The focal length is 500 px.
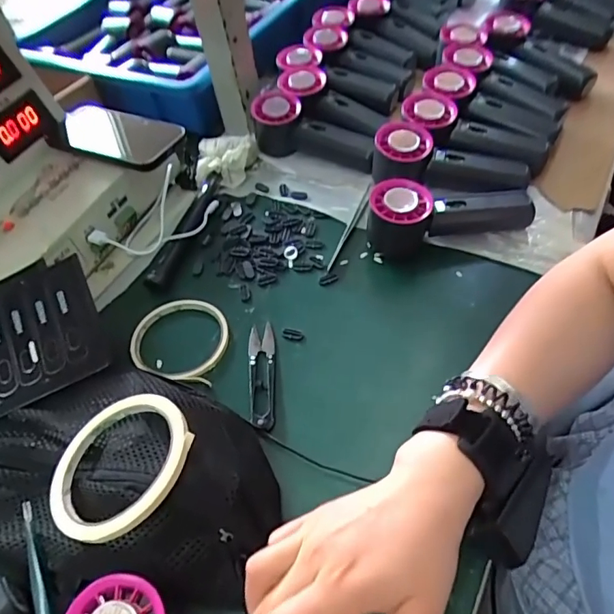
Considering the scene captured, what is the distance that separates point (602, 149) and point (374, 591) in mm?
601

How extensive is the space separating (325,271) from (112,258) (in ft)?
0.733

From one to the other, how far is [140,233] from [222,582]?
37.0 centimetres

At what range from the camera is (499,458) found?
0.294 meters

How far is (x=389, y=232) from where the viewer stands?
48.8 cm

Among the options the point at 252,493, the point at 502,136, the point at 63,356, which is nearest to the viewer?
the point at 252,493

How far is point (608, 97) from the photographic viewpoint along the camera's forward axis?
618 mm

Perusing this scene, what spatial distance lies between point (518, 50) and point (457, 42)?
0.267ft

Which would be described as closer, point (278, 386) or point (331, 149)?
point (278, 386)

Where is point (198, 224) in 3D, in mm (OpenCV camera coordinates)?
(-111, -84, 509)

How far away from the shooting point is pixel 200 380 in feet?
1.375

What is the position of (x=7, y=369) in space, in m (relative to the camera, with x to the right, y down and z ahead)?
(-0.238, 0.050, 0.396)

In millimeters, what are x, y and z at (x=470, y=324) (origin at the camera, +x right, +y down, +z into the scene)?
(147, 16, 448)

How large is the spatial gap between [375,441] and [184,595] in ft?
0.547

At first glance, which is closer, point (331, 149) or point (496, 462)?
point (496, 462)

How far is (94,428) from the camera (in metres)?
0.345

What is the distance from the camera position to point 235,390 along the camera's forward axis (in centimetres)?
41.1

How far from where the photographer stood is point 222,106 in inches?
24.28

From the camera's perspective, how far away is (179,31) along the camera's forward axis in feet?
2.464

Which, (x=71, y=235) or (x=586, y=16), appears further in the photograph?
(x=586, y=16)

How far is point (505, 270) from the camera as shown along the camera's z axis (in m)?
0.466

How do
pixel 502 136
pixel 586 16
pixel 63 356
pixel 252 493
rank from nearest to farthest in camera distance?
pixel 252 493
pixel 63 356
pixel 502 136
pixel 586 16

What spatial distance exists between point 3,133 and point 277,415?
420mm
